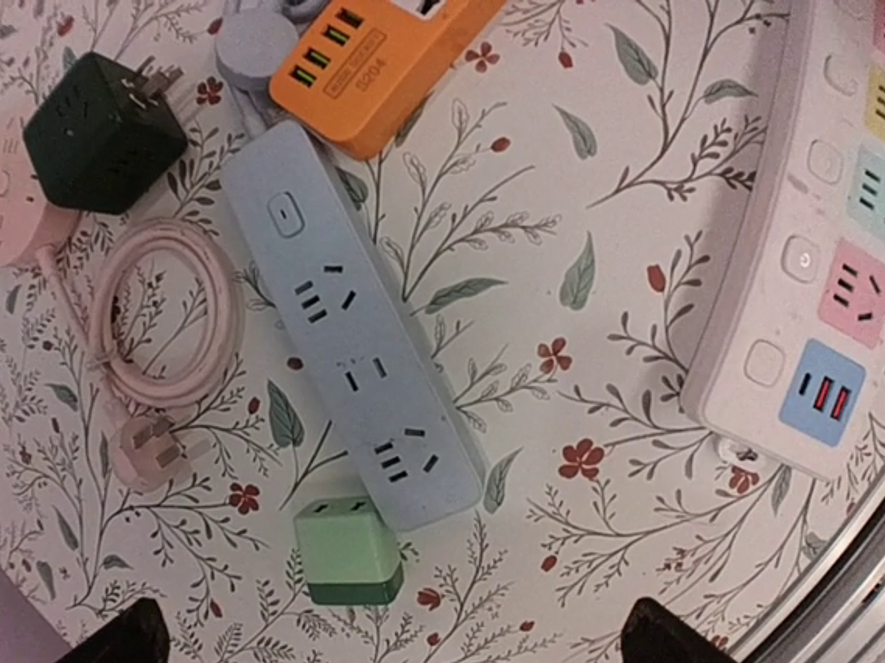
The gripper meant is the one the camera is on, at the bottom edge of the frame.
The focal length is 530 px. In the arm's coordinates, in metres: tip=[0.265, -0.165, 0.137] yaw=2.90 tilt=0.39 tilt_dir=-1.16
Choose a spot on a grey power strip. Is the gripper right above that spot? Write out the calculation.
Grey power strip: pixel (420, 466)
Going straight down, the gripper lands at: (464, 468)
Error right in the picture ≈ -0.016 m
Error up in the picture ≈ 0.000 m
Picture right, in the arm's axes = (cos(yaw), sin(yaw)) = (cos(2.90), sin(2.90)) = (-0.971, 0.239)
Picture up, in the arm's axes = (-sin(yaw), cos(yaw)) = (-0.239, -0.971)
Move = error right · picture right + error up · picture up = -0.016 · (-0.971, 0.239) + 0.000 · (-0.239, -0.971) = (0.016, -0.004) m
New position = tip + move = (0.265, -0.165) + (0.016, -0.004) = (0.281, -0.169) m
Distance to move = √(0.016² + (-0.004)²) = 0.016 m
Lined up (within 0.02 m)? 0.016 < 0.02, so yes
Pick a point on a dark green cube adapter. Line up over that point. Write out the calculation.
Dark green cube adapter: pixel (106, 136)
Going straight down, the gripper lands at: (464, 468)
Error right in the picture ≈ -0.148 m
Error up in the picture ≈ 0.139 m
Picture right, in the arm's axes = (cos(yaw), sin(yaw)) = (cos(2.90), sin(2.90)) = (-0.971, 0.239)
Picture up, in the arm's axes = (-sin(yaw), cos(yaw)) = (-0.239, -0.971)
Move = error right · picture right + error up · picture up = -0.148 · (-0.971, 0.239) + 0.139 · (-0.239, -0.971) = (0.110, -0.170) m
New position = tip + move = (0.265, -0.165) + (0.110, -0.170) = (0.375, -0.335) m
Distance to move = √(0.110² + (-0.170)²) = 0.202 m
Lined up to begin with (within 0.02 m)? 0.202 ≥ 0.02, so no
